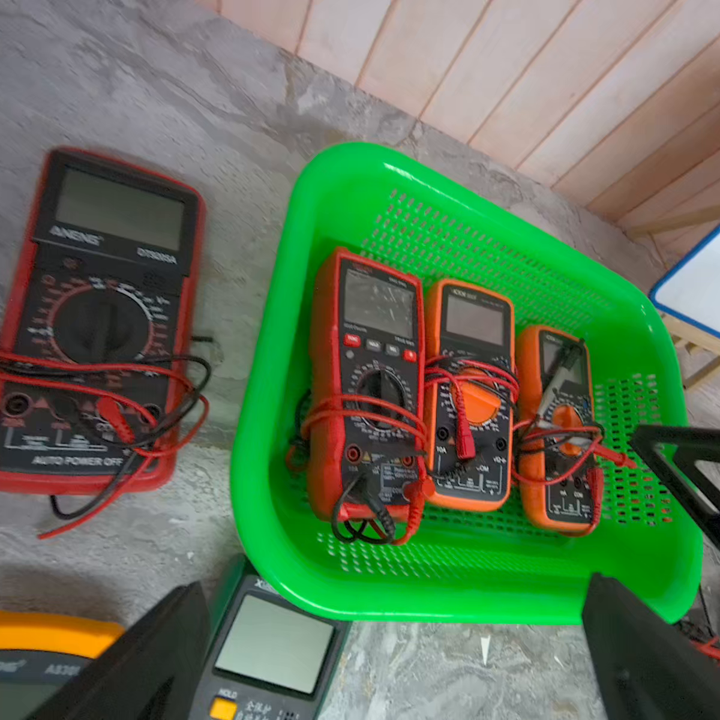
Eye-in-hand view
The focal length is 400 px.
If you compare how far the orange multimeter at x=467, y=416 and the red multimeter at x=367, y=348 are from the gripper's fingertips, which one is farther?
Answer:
The orange multimeter.
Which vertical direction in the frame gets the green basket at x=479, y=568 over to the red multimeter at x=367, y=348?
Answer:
Up.
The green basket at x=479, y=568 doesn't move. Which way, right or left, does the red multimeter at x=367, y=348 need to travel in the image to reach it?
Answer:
Right.
